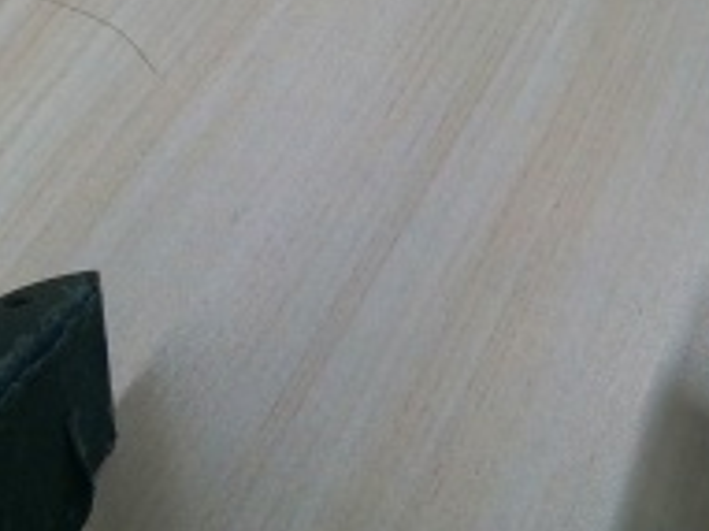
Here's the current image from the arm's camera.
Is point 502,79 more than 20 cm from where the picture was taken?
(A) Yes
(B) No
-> B
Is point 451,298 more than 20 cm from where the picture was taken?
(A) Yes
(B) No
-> B
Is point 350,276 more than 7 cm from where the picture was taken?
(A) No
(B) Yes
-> B
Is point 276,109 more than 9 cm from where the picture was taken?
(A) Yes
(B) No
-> A
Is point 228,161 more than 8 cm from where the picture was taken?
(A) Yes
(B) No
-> A
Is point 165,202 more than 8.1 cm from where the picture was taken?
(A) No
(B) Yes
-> B
